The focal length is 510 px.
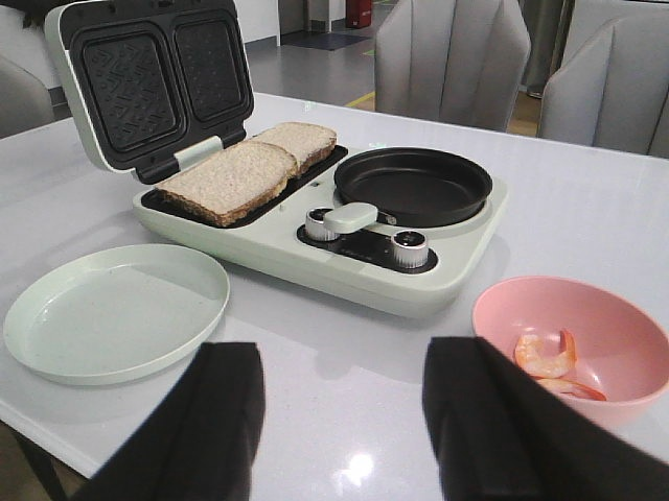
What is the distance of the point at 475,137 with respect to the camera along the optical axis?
87.2cm

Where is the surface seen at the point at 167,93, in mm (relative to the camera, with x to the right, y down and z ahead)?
(-187, -166, 591)

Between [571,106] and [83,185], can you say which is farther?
[571,106]

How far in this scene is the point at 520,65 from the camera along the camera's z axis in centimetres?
158.3

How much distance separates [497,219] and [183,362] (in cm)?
32.7

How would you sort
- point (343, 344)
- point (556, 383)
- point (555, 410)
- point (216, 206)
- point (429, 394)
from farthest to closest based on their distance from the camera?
point (216, 206)
point (343, 344)
point (556, 383)
point (429, 394)
point (555, 410)

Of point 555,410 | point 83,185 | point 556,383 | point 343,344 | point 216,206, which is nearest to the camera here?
point 555,410

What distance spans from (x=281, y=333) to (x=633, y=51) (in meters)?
1.128

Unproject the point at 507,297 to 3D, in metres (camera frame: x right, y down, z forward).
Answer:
(0.140, 0.047, 0.411)

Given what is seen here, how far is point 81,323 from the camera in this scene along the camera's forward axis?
455mm

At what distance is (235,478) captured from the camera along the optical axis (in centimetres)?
8.0

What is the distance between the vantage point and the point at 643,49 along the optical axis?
1.153m

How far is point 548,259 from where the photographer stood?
0.549 meters

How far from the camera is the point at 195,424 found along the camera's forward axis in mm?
83

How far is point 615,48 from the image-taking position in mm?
1168

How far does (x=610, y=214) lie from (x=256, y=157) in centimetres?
43.5

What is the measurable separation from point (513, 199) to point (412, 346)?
0.323 metres

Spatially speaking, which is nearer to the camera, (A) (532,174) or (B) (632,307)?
(B) (632,307)

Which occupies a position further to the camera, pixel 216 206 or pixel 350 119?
pixel 350 119

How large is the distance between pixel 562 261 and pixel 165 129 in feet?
1.514

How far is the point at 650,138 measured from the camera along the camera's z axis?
46.84 inches

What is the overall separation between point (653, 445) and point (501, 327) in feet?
0.404

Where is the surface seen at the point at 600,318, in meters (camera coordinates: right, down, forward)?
(0.208, 0.062, 0.402)
